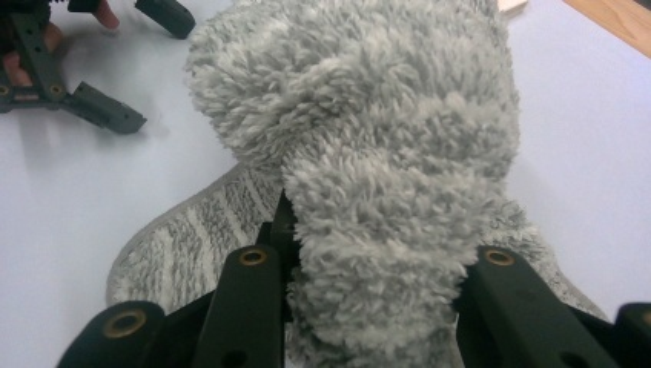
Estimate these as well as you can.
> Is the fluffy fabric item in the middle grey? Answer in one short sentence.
Yes, the fluffy fabric item is grey.
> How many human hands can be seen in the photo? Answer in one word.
One
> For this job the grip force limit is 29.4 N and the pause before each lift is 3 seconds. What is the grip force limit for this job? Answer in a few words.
29.4 N
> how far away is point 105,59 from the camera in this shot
Roughly 26.3 cm
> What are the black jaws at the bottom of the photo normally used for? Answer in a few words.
Gripping and holding objects
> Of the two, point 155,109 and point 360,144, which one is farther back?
Point 155,109
